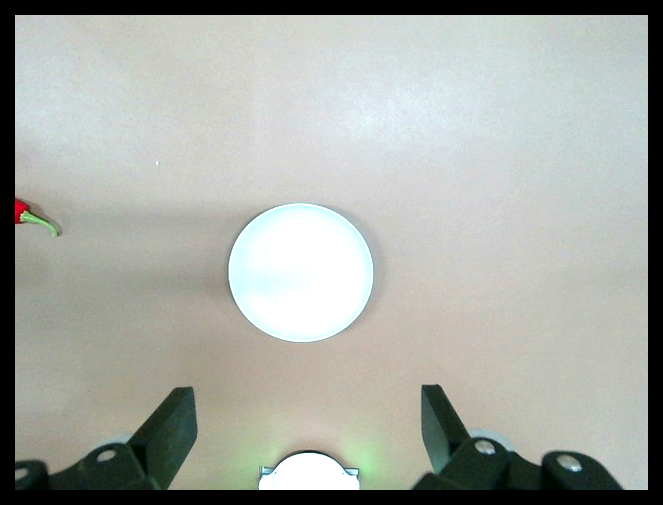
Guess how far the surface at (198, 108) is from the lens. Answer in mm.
556 millimetres
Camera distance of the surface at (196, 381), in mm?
664 millimetres
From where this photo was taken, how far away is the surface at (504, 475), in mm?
95 millimetres
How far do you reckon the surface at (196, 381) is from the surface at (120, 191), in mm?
340 millimetres
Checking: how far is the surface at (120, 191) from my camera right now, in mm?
584 millimetres
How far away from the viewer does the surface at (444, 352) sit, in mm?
656 millimetres
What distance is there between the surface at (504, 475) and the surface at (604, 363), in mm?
728 millimetres
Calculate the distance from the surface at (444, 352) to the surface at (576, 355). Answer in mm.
231 millimetres
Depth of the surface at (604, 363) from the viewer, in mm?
664 millimetres
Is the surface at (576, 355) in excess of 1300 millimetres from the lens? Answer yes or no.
No
